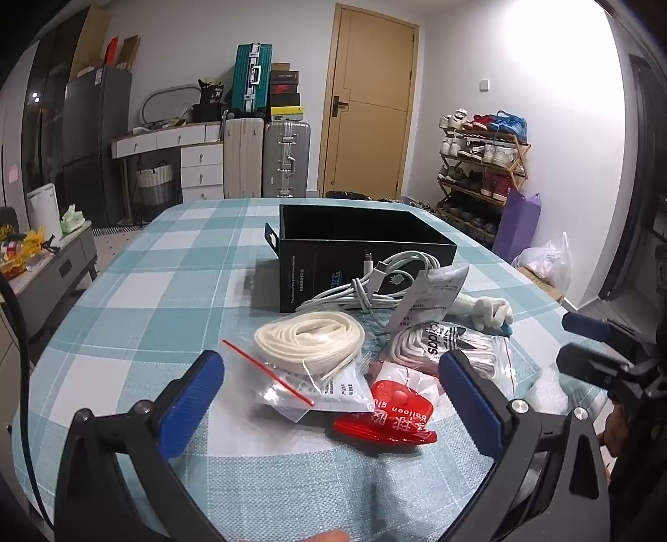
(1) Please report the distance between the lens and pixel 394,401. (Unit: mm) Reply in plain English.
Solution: Maybe 138 millimeters.
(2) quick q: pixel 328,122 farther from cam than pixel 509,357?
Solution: yes
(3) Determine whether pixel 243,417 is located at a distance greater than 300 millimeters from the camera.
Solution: no
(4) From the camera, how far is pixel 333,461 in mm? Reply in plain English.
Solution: 120 millimeters.
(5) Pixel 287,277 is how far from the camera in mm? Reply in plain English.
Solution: Roughly 220 millimeters.
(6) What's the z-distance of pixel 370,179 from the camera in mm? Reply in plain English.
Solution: 2525 millimeters or so.
